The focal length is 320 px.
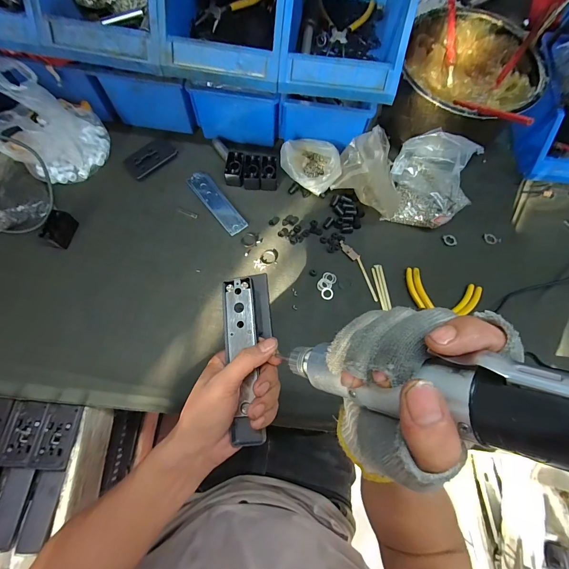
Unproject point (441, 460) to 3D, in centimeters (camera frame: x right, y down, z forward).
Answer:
(7.0, 7.9, 14.1)

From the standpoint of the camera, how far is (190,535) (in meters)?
0.41

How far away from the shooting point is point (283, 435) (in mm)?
523

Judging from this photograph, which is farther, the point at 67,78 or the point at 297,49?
the point at 67,78

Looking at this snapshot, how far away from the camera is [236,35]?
465 mm

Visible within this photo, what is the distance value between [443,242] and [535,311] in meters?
0.17

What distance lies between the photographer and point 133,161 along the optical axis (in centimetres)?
57.0

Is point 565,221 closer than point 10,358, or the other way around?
point 10,358

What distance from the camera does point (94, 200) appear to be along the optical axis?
551 millimetres

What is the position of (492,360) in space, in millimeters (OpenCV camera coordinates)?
(94, 34, 143)

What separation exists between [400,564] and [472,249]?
45.5 centimetres

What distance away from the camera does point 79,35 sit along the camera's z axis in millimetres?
403

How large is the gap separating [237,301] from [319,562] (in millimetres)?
324

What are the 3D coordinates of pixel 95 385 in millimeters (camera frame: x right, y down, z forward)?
(-269, 144, 451)

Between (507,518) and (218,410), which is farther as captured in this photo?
(507,518)

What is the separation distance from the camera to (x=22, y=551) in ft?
1.34

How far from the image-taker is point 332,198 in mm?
564

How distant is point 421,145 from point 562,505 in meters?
0.63

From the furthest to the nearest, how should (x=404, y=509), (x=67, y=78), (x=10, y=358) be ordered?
(x=67, y=78)
(x=10, y=358)
(x=404, y=509)

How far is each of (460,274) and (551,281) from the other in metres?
0.14

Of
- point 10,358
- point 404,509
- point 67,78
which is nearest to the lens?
point 404,509

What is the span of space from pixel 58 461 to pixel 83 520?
15.9cm

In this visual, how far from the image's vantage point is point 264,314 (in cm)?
38.0
